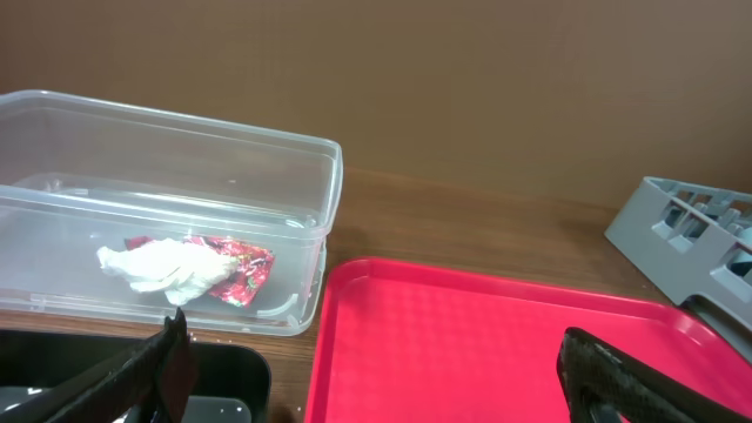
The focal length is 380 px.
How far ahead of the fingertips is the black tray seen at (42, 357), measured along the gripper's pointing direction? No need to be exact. about 4 inches
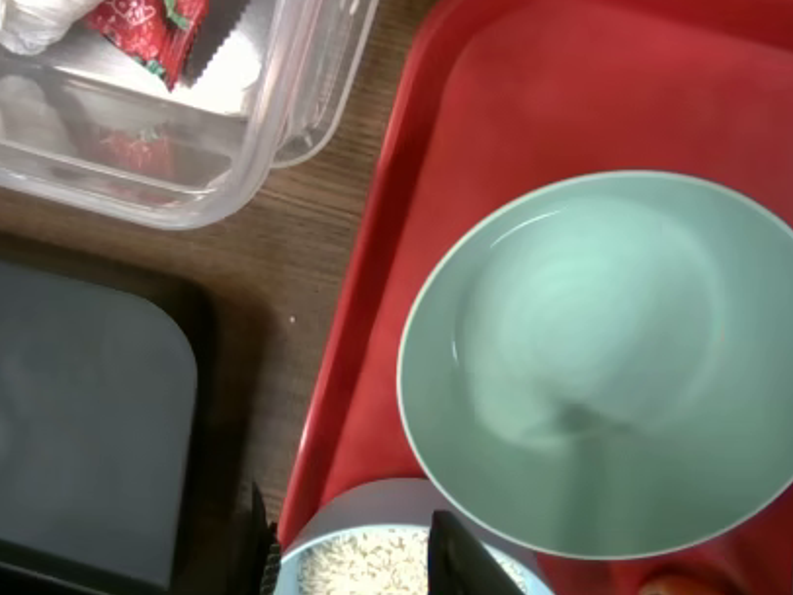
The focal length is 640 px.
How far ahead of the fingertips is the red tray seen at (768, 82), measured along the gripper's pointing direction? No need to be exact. about 5 inches
